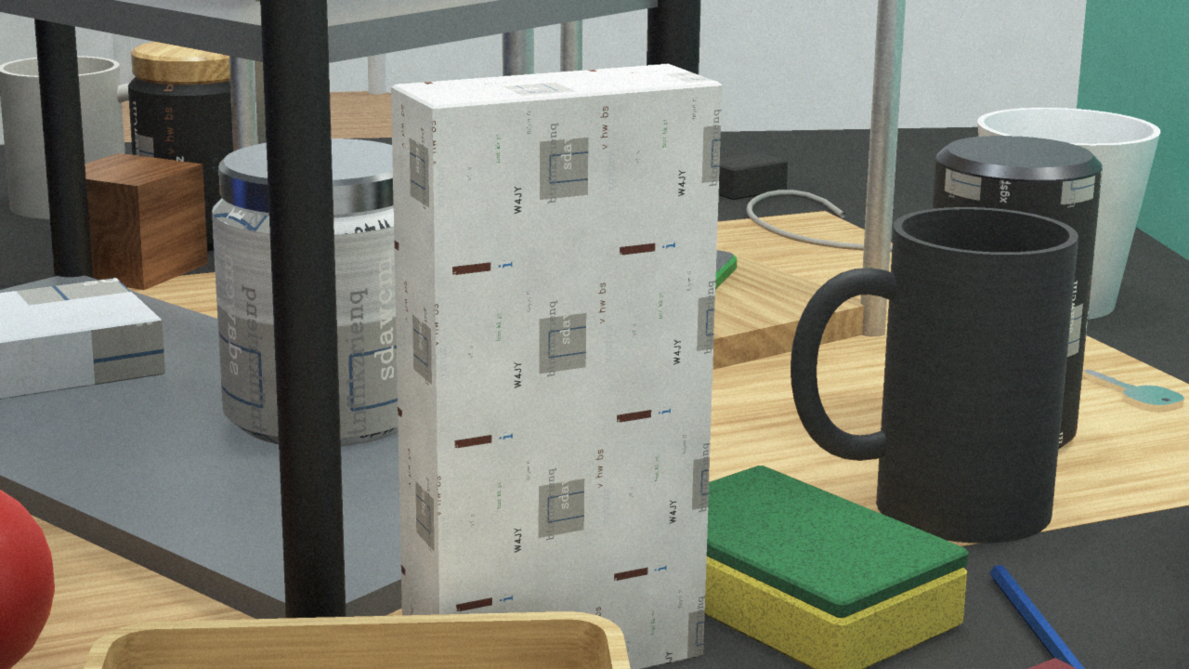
How much farther from the viewer is pixel <772, 161> than the mug at pixel <959, 371> (centimeters)? Digits only. 51.9
What distance is pixel <185, 388> from the camera at (centimeters)? Digits only. 82.6
Could you check which is nearer to the camera, the key at pixel <1141, 394> or the block at pixel <751, 176>? key
Depth comparison between pixel <212, 279> and pixel <455, 460>: which is farther? pixel <212, 279>
What's the distance to pixel <659, 490> from the camera position (centimeters)? Digits only. 59.8
distance from camera to pixel <731, 201> (centimeters)? Digits only. 119.4
Is pixel <657, 420> more than 30 centimeters from where the picture was taken? Reply YES or NO. YES.
How far from the mug at pixel <959, 371> is the block at pixel <751, 176> (centimeters)? Digits only. 52.0
